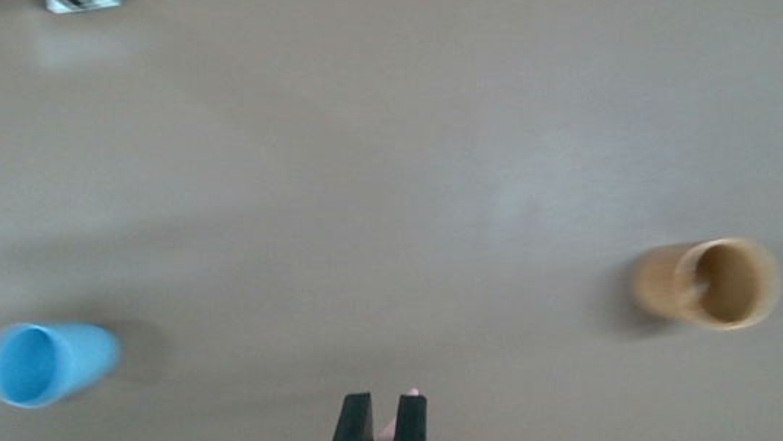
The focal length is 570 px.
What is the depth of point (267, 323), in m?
0.639
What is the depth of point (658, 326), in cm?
62.2
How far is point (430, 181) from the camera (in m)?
0.641
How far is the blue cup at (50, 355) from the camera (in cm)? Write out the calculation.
Physical size ≈ 7.8 cm
Edge pixels: (49, 323), (52, 402)
Size in pixels = √((52 − 49)² + (402 − 323)²) = 79 px
Distance from the camera = focal length × physical size ÷ size in pixels = 570 × 7.8 ÷ 79 = 56.3 cm
